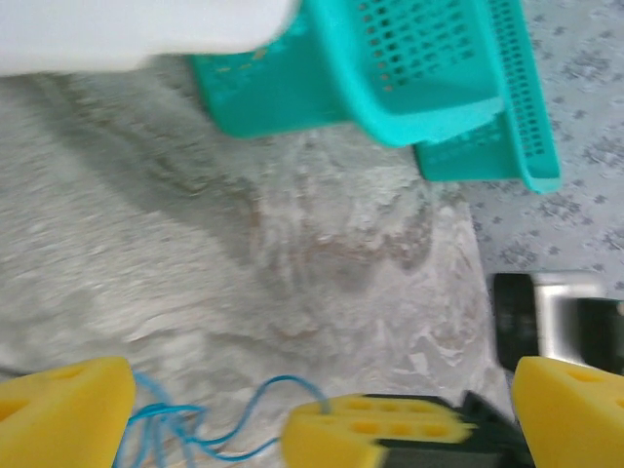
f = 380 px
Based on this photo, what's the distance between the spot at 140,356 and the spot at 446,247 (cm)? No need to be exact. 36
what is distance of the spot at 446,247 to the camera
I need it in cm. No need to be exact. 44
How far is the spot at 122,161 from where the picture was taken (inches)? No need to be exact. 7
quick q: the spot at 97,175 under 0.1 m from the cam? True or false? false
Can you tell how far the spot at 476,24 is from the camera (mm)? 306
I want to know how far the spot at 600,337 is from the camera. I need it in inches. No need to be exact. 5
